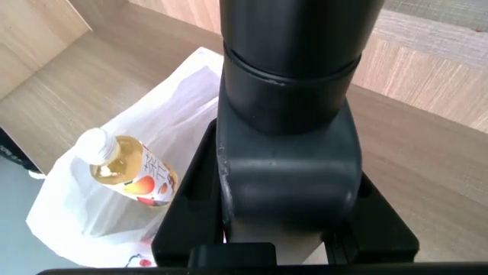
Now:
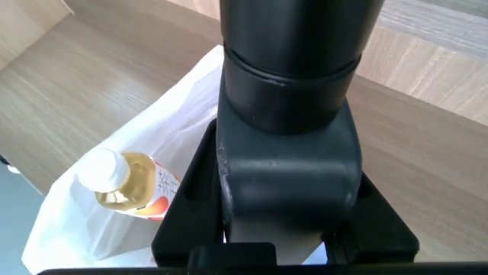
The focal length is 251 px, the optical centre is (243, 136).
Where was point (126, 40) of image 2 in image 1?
[135, 52]
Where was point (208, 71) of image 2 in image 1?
[195, 70]
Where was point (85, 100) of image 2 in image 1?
[96, 103]
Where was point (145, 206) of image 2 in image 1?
[131, 182]
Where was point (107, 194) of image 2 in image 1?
[100, 168]
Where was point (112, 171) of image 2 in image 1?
[102, 145]
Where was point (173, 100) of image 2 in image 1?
[162, 94]
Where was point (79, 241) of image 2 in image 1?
[77, 217]
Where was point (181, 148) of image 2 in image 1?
[173, 142]
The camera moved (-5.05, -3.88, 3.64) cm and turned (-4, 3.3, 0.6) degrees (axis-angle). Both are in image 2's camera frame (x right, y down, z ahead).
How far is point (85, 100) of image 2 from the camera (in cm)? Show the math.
In image 1: (96, 103)
Lens distortion: small
Corrected for the turn = (96, 103) rotated by (4, -3.3, -0.6) degrees = (74, 85)
Shift in y = 85 - 100 = -15 px
Pixels from centre = 85 - 136 = -51 px
Depth = (focal length * move down - pixels from centre * move ahead) / shift = (251 * (-3.88) - (-51) * 3.64) / (-15) = (-973.88 - (-185.64)) / (-15) = -788.24 / (-15) = 52.5 cm
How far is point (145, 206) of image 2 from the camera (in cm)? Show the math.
In image 1: (131, 182)
Lens distortion: small
Corrected for the turn = (131, 182) rotated by (4, -3.3, -0.6) degrees = (115, 166)
Shift in y = 166 - 206 = -40 px
Pixels from centre = 166 - 136 = 30 px
Depth = (focal length * move down - pixels from centre * move ahead) / shift = (251 * (-3.88) - 30 * 3.64) / (-40) = (-973.88 - 109.2) / (-40) = -1083.08 / (-40) = 27.1 cm
